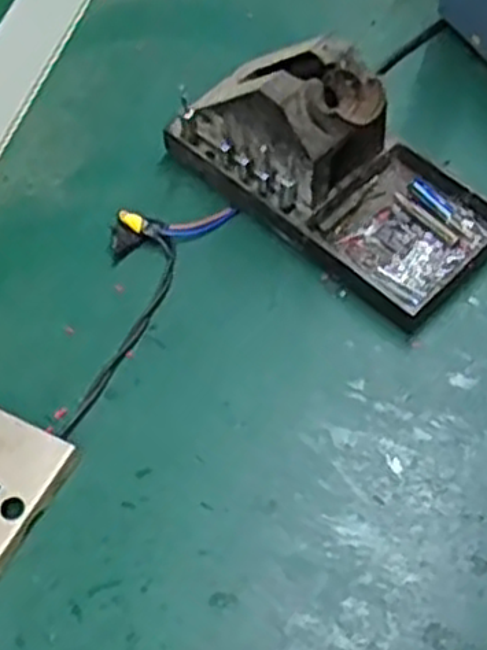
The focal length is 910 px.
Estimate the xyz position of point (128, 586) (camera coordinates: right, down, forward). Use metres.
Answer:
(-0.045, 0.103, 0.356)

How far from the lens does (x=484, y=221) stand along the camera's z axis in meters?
0.432

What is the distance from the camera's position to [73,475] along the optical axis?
0.382 meters

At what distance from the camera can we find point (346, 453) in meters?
0.381

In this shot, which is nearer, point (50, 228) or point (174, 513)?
point (174, 513)

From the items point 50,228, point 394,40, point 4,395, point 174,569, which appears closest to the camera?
point 174,569

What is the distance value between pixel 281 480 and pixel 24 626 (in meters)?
0.116

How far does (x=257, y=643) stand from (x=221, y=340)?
5.41 inches

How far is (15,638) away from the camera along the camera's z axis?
349 mm

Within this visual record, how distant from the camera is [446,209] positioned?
43.7cm

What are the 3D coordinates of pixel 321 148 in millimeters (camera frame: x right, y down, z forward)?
(35, -77, 405)

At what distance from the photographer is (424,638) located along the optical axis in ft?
1.105

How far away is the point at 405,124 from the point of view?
0.499 meters

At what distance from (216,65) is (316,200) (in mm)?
139

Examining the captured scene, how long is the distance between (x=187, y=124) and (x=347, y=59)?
0.089 metres

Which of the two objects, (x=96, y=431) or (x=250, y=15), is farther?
(x=250, y=15)

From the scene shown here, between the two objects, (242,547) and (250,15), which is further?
(250,15)

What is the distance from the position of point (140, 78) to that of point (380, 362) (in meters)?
0.225

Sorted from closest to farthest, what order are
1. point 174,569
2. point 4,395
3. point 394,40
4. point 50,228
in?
point 174,569
point 4,395
point 50,228
point 394,40

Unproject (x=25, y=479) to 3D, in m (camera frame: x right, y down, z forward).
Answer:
(-0.089, 0.064, 0.375)

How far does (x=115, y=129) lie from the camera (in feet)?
1.635

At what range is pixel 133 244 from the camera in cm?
44.4

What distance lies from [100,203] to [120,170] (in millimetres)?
24
